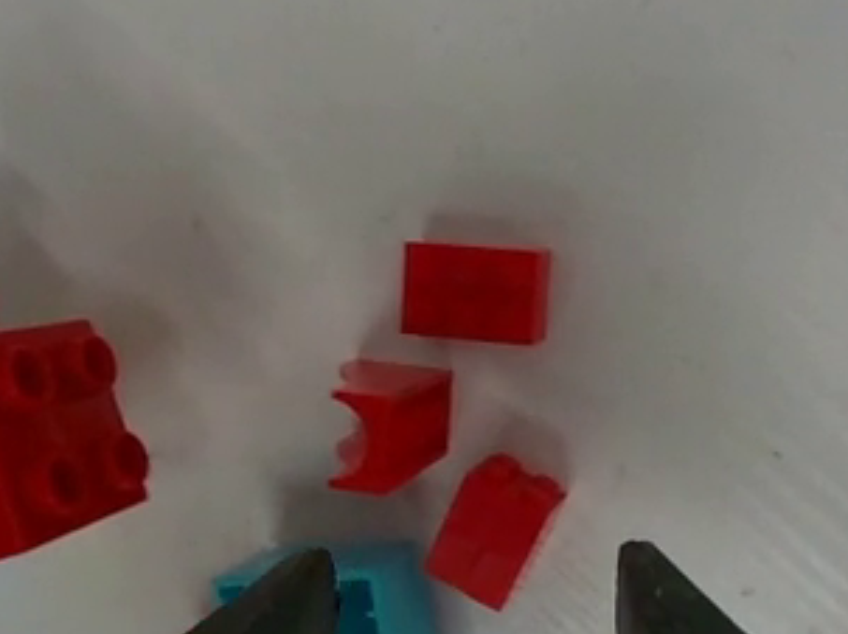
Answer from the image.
physical length of the small red lego at (x=487, y=542): 2 centimetres.
the small red lego at (x=487, y=542)–the tiny red lego at (x=400, y=402) distance: 3 centimetres.
range to the small red lego at (x=487, y=542): 19 centimetres.
